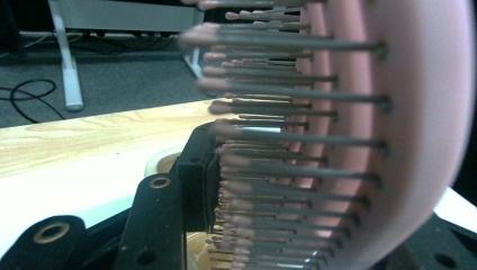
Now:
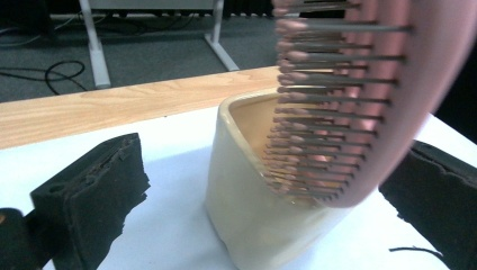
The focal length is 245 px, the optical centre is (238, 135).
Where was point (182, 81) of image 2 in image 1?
[144, 112]
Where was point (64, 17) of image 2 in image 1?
[37, 34]
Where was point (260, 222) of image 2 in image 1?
out of view
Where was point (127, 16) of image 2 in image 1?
[105, 35]
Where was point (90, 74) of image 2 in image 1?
[61, 94]
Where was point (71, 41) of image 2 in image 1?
[43, 59]
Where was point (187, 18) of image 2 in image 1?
[167, 39]
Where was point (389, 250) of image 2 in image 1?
out of view
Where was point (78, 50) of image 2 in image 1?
[49, 68]
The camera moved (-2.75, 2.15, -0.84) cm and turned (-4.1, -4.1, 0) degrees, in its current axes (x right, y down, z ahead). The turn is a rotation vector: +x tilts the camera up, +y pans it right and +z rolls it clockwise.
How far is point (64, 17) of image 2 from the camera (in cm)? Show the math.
In image 1: (37, 34)
Lens distortion: small
Without the rotation = (37, 34) rotated by (4.1, 4.1, 0) degrees = (59, 19)
Parallax in x = 59 − 64 = -5 px, too small to triangulate
Depth ≈ 153.2 cm
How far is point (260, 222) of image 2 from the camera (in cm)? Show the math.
In image 1: out of view, so can't triangulate
Depth ≈ 12.4 cm
